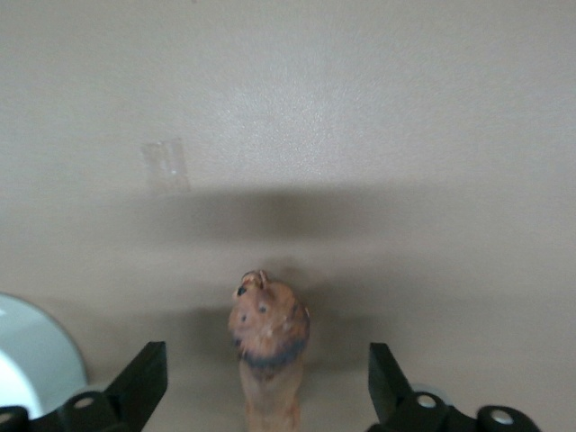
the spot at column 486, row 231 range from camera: 196 millimetres.
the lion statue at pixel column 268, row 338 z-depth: 132 millimetres.
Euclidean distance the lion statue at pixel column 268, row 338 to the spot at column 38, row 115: 174 millimetres.
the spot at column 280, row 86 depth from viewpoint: 185 millimetres.
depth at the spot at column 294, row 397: 171 millimetres.
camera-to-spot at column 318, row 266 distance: 200 millimetres.
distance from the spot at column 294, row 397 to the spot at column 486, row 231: 138 millimetres.
